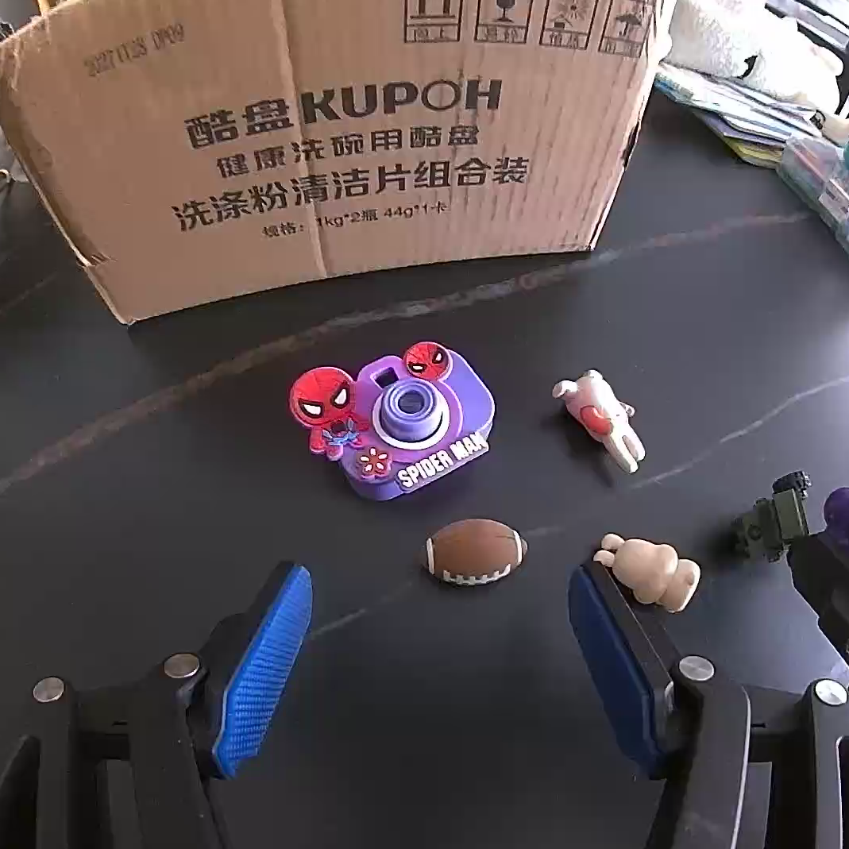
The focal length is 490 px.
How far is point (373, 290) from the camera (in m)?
0.207
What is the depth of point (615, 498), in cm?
16.8
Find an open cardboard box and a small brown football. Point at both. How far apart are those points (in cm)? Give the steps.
Open cardboard box: at (344, 121), depth ≈ 13.4 cm
Small brown football: at (475, 552), depth ≈ 14.2 cm
Gap in the image plane ≈ 14.4 cm
Depth gap = 14.2 - 13.4 = 0.8 cm
Distance = sqrt(gap in the image plane^2 + depth gap^2) = sqrt(14.4^2 + 0.8^2) = 14.4 cm
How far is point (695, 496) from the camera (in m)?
0.169
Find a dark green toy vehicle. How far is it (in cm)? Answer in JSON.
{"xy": [774, 519], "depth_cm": 13.6}
